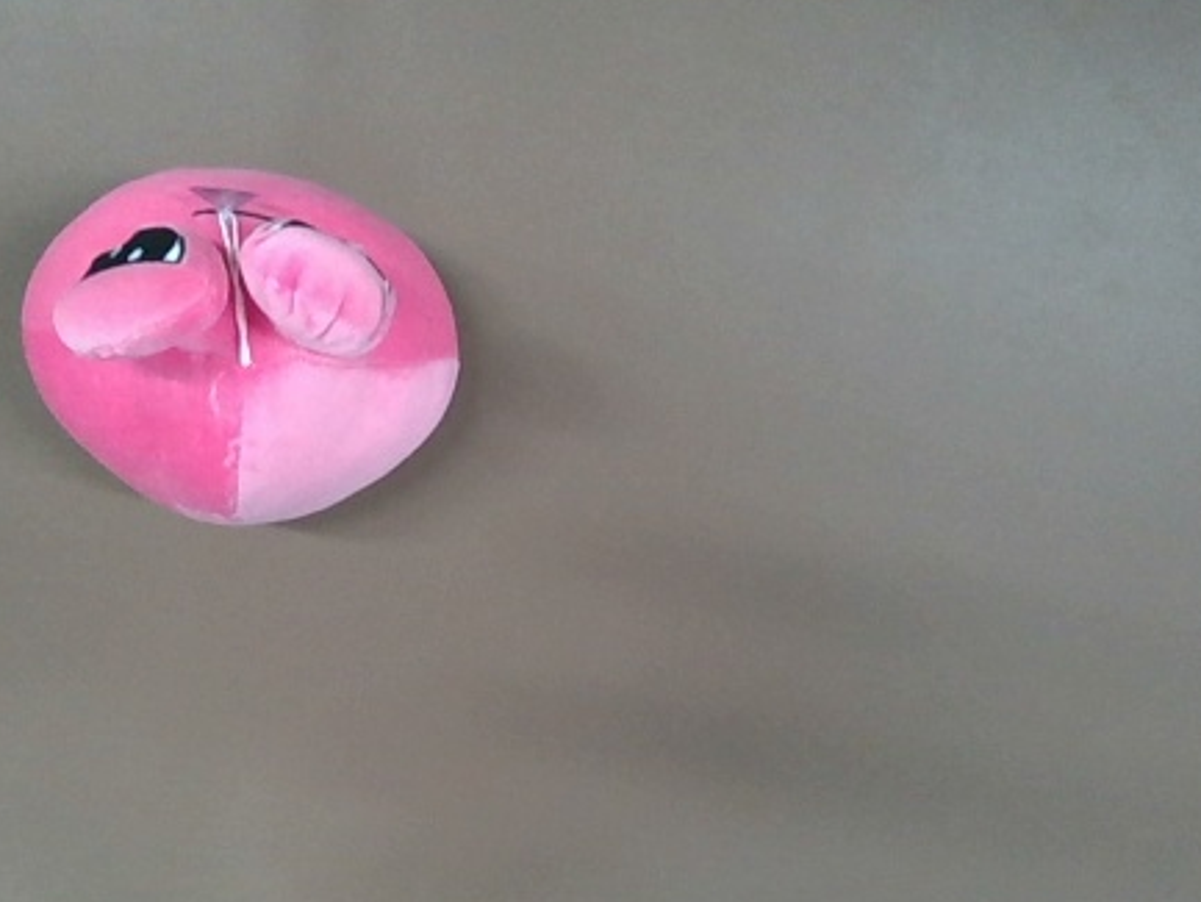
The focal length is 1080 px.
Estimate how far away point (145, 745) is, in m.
0.618
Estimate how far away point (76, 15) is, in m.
0.490
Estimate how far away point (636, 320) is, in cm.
54.5
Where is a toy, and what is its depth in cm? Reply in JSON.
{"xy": [242, 337], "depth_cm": 39.7}
